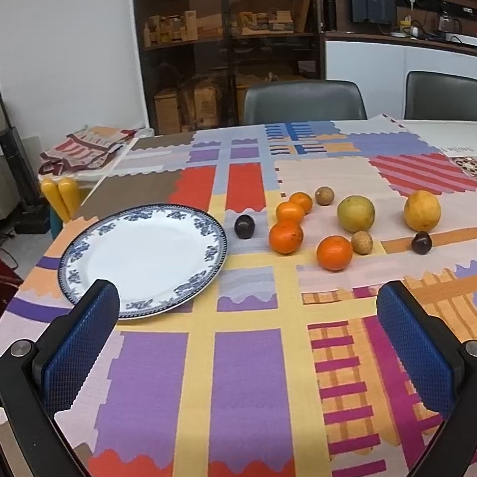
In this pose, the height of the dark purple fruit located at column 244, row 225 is 2.3 centimetres.
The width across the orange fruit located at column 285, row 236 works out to 4.0 centimetres.
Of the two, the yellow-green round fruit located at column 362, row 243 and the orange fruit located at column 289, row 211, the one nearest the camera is the yellow-green round fruit.
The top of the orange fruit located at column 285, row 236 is 3.5 centimetres above the table.
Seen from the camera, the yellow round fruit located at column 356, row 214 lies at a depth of 37.4 centimetres.
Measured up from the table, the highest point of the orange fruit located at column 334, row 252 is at 3.3 centimetres.
